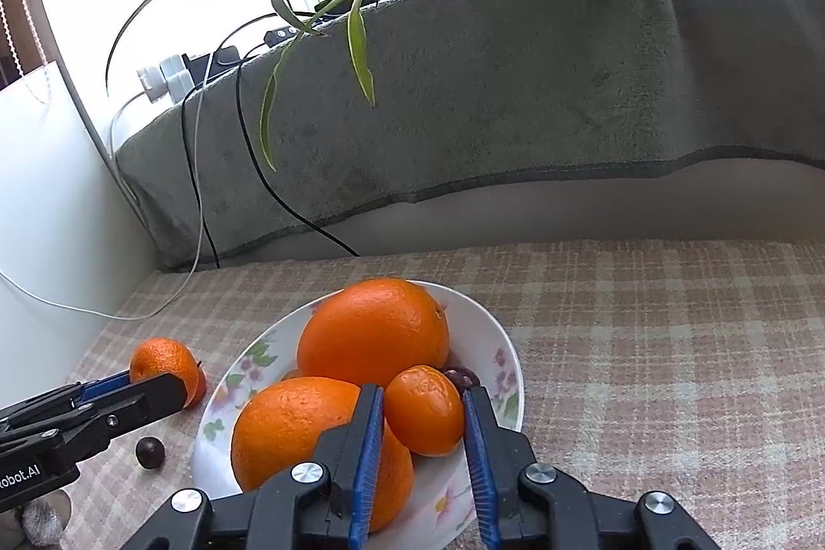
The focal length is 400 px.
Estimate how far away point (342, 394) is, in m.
0.139
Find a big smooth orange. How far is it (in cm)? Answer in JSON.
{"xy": [374, 331], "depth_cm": 16.9}
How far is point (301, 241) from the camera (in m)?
0.401
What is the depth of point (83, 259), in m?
0.412
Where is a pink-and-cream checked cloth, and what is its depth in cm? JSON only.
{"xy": [707, 373], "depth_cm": 16.0}
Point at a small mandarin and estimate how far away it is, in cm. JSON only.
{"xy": [424, 418], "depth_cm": 11.0}
